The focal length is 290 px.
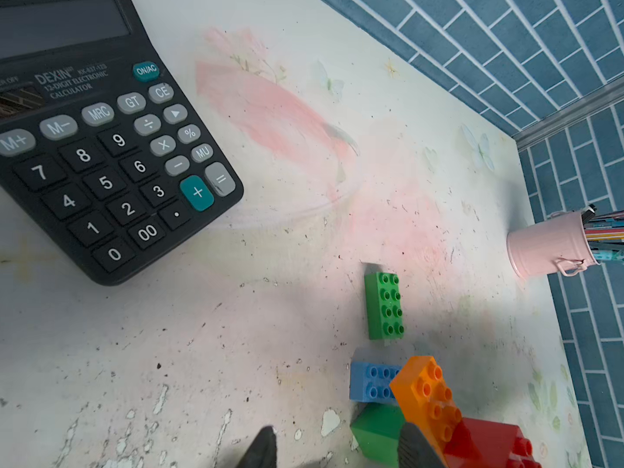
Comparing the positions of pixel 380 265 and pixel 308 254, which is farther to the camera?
pixel 380 265

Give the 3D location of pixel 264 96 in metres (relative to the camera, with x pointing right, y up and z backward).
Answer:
(-0.045, 0.124, -0.305)

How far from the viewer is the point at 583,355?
0.58m

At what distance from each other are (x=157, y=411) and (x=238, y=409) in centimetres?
5.1

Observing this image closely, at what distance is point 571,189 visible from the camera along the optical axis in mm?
646

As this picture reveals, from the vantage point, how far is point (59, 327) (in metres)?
0.17

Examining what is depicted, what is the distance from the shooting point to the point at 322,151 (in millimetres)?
328

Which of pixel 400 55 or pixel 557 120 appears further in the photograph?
pixel 557 120

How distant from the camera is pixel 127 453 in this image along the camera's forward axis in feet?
0.56

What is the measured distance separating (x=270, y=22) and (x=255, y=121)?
123mm

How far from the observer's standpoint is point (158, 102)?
22.0 centimetres

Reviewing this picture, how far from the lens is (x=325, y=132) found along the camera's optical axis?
0.34 metres

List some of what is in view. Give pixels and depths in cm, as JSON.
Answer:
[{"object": "light blue oblong brick", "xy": [370, 383], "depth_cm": 25.1}, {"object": "green oblong brick", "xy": [383, 305], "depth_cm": 28.6}]

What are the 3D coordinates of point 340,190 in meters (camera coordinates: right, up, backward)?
(0.033, 0.043, -0.326)

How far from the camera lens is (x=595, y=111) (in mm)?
628

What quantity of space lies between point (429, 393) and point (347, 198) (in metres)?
0.20

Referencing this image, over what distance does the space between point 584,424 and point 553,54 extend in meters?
0.72
